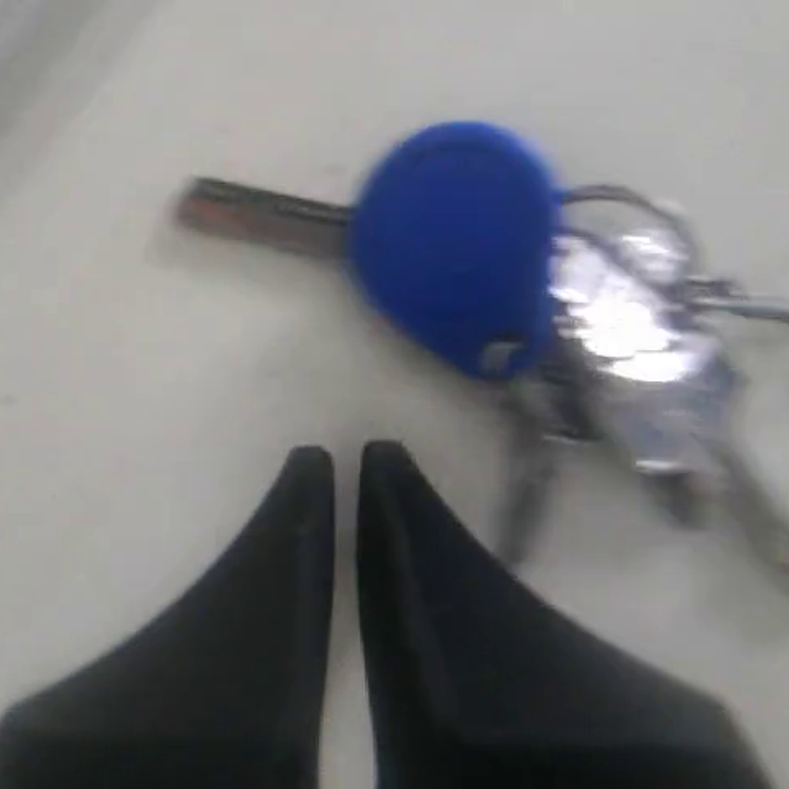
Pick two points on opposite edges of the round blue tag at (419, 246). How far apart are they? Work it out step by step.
True span ≈ 3.1 cm
Opposite edges: (345, 241), (550, 256)
Span in the image = √((550 - 345)² + (256 - 241)²) = 206 px
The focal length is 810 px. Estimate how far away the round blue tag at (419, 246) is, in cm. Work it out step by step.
Distance = focal length × true span / span in the image = 810 × 3.1 / 206 = 12.2 cm
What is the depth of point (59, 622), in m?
0.13
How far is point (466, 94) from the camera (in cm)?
13.1
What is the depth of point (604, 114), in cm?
12.7
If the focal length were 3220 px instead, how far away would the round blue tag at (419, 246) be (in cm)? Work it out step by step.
Distance = focal length × true span / span in the image = 3220 × 3.1 / 206 = 48.5 cm
